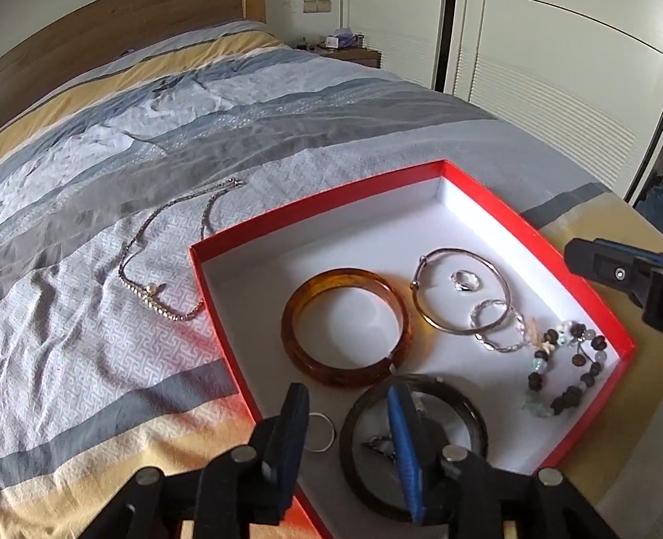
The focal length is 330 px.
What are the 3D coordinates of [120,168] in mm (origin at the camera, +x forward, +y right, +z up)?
(358, -285, 144)

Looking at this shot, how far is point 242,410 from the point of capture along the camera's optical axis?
152mm

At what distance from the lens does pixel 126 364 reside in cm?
16.7

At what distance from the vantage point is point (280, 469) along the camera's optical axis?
0.225 feet

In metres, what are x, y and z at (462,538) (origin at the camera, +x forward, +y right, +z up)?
(0.042, 0.024, -0.050)

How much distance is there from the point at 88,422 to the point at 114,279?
0.380 ft

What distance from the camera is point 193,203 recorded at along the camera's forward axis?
0.268 meters

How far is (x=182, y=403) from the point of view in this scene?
15.2cm

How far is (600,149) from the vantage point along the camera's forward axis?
71.6 centimetres

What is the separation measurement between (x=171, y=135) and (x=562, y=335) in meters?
0.522

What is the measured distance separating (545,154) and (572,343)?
323 mm

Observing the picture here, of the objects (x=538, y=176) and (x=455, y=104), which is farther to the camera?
(x=455, y=104)

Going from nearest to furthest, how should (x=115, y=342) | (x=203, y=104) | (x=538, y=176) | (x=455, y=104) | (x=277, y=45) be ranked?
1. (x=115, y=342)
2. (x=538, y=176)
3. (x=455, y=104)
4. (x=203, y=104)
5. (x=277, y=45)

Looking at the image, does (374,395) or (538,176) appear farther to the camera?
(538,176)

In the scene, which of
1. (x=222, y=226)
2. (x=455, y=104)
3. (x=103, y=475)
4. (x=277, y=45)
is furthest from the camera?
(x=277, y=45)

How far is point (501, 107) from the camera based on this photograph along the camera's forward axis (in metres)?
1.015

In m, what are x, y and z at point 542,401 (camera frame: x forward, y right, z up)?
(0.147, 0.122, -0.073)

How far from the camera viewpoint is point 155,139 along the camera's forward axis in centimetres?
41.5

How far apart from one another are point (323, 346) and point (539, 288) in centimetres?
15.8

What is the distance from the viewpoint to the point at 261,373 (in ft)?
0.541

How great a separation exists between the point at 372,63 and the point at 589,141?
3.751ft

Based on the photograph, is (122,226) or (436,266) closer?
(436,266)

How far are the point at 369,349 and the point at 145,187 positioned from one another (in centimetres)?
29.2
